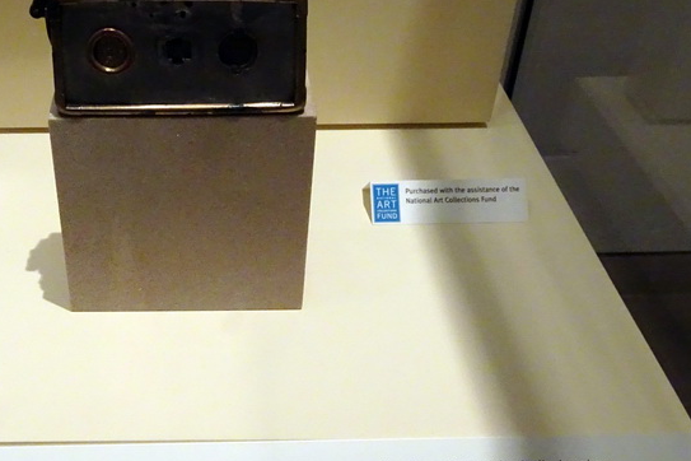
Q: Across, is the beige pedestal block bigger than 18 cm?
A: no
Q: Say the depth of the beige pedestal block.
A: 52 cm
